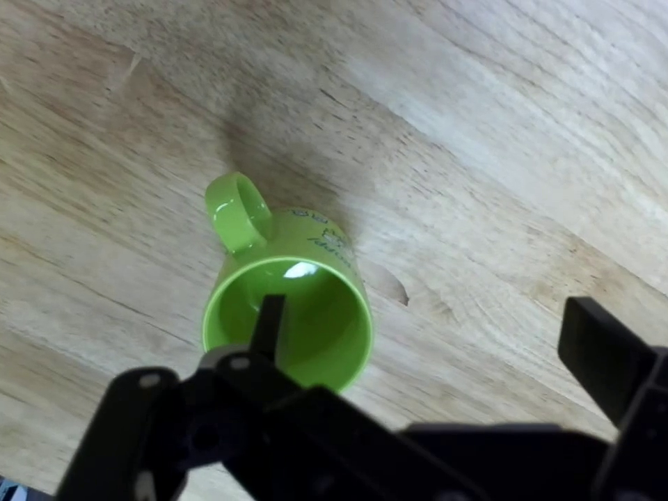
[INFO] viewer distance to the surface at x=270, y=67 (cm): 29.7
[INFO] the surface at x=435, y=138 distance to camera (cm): 31.7
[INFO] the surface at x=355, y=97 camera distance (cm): 30.6
